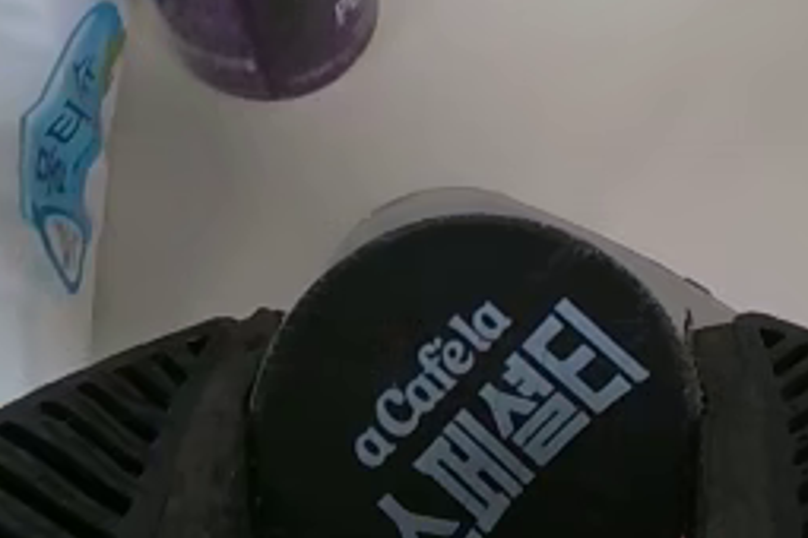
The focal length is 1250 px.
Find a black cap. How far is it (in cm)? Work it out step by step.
Location: (470, 460)
Opposite edges: (255, 439), (692, 439)
Size in pixels = 692 - 255 = 437 px
Physical size ~ 3.6 cm
Depth = focal length * physical size / size in pixels = 1250 * 3.6 / 437 = 10.3 cm
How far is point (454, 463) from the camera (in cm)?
10.1
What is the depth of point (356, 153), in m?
0.331
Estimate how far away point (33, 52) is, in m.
0.282
